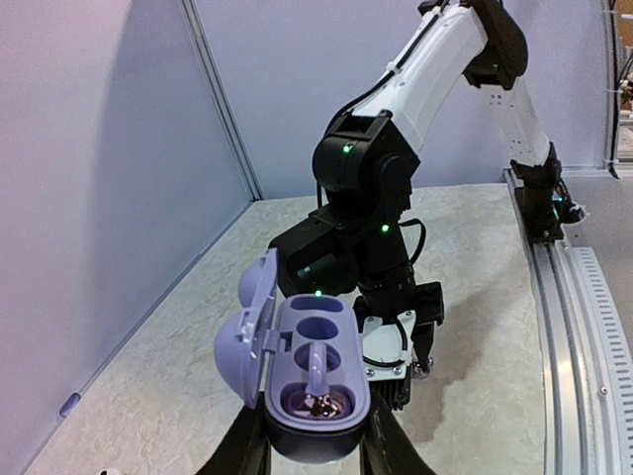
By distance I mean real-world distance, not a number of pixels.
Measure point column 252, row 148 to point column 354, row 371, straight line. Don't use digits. Ninety-seven centimetres
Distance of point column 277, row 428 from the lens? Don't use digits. Seven centimetres
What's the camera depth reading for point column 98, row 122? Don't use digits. Fifty-seven centimetres
